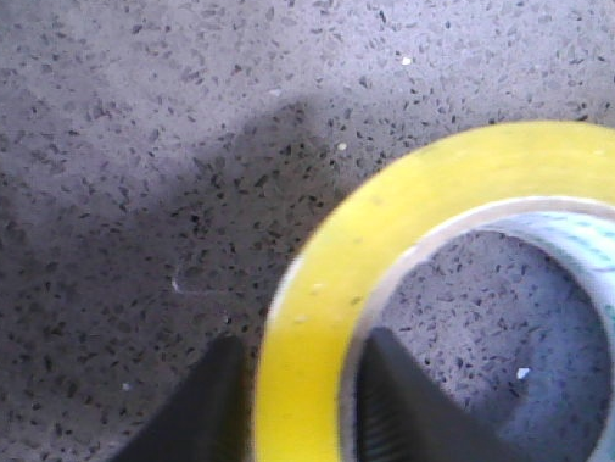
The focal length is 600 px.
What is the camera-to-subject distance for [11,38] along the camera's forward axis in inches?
6.18

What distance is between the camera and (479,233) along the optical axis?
0.540 ft

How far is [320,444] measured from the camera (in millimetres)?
100

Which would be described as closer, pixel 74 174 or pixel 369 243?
pixel 369 243

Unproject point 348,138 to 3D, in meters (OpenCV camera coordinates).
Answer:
(0.011, -0.025, 0.163)

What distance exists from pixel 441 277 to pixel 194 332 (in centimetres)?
6.8

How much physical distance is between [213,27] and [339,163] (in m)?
0.050

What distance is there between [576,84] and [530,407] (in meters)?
0.090

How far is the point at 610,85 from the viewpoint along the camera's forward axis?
16.8 centimetres

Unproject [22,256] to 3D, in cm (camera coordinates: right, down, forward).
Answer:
(-7.2, 0.6, 15.4)

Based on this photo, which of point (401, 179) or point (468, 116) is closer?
point (401, 179)

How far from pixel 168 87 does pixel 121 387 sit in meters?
0.079

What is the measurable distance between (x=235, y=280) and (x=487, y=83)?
0.292 feet

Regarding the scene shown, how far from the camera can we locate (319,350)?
101mm

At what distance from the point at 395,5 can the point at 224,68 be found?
5.1 cm

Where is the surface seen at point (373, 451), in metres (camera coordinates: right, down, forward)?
(0.010, 0.035, 0.095)

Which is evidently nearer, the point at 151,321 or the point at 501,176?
the point at 501,176

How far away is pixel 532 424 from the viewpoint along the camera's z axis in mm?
162

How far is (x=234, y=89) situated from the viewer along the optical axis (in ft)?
0.529

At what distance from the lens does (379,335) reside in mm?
101

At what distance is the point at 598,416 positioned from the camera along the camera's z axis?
16.1cm
